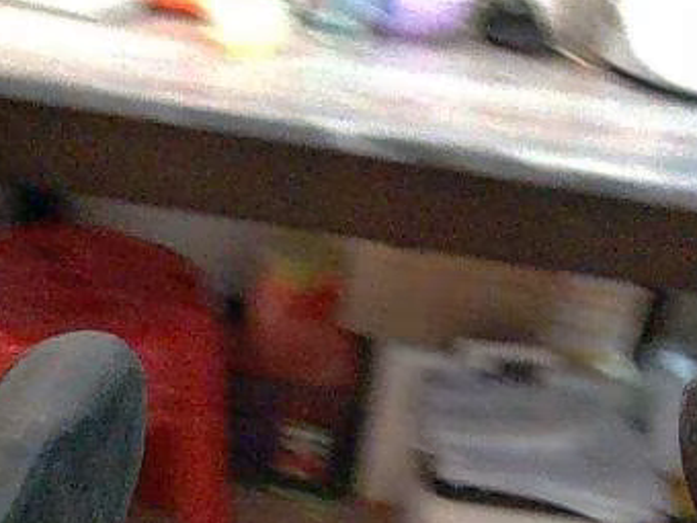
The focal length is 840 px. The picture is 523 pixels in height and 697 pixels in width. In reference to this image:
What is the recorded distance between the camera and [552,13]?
1.144m

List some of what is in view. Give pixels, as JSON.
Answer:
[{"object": "white bin", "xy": [519, 521]}]

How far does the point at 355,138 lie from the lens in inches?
24.60

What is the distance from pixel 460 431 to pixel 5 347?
1.774ft

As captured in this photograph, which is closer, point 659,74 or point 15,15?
point 15,15

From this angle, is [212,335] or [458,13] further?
[458,13]

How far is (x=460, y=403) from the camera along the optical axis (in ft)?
3.566

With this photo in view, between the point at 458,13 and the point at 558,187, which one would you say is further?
the point at 458,13

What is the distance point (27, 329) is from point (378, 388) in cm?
53.1

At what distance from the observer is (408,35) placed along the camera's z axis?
1047mm

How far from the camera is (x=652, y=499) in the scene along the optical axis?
1009 mm

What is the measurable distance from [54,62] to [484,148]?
0.338m

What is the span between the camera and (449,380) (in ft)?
3.716

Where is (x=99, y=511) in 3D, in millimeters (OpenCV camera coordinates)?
(-25, 25, 83)

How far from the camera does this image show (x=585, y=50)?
1063 mm

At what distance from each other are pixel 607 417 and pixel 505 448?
0.186 meters

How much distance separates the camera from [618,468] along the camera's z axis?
3.400 feet

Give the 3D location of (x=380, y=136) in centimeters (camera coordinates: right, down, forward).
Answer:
(2.4, -9.0, 62.2)
